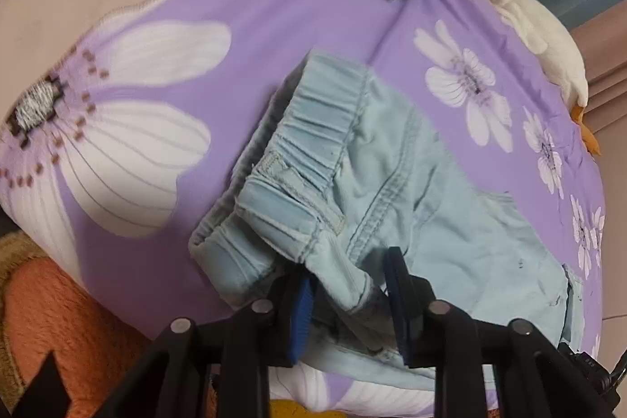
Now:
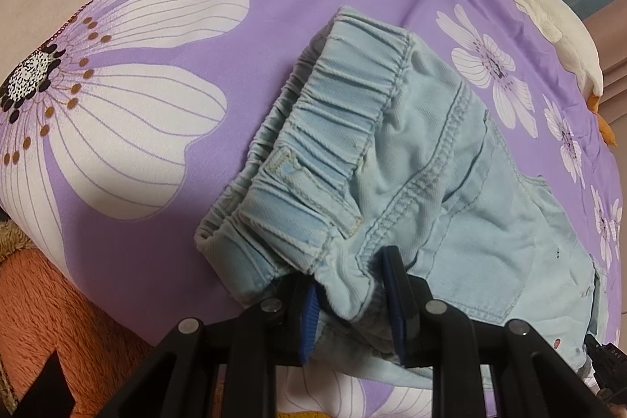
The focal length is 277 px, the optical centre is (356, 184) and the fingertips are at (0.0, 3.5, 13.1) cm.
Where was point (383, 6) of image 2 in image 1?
[359, 31]
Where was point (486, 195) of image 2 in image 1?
[446, 205]
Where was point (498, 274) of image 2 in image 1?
[459, 282]
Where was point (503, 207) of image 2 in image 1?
[462, 218]
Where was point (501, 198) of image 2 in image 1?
[459, 210]
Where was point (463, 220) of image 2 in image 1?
[430, 230]
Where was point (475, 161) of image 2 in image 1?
[432, 173]
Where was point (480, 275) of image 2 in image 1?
[443, 282]
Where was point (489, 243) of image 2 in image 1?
[453, 252]
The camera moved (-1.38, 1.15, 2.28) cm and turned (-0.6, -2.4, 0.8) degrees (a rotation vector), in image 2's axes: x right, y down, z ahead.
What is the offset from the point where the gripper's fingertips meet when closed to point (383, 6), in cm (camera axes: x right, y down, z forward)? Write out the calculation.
Same point in image 1: (359, 31)
Lens distortion: too large to triangulate
Depth by eye ≈ 22.2 cm
Right of the camera ≈ 2.5 cm
Down from the camera ≈ -16.8 cm
From the fingertips = (right, down, depth) − fingertips = (2.5, -16.8, 22.2) − (0.0, 3.5, 13.1) = (2.5, -20.3, 9.1) cm
Is that point where the fingertips would close? no
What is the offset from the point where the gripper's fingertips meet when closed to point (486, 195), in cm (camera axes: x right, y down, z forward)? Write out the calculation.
Same point in image 1: (446, 205)
Lens distortion: too large to triangulate
Depth by eye ≈ 14.6 cm
Right of the camera ≈ 7.4 cm
Down from the camera ≈ 0.6 cm
From the fingertips = (right, down, depth) − fingertips = (7.4, 0.6, 14.6) − (0.0, 3.5, 13.1) = (7.4, -2.9, 1.5) cm
Is that point where the fingertips would close? no
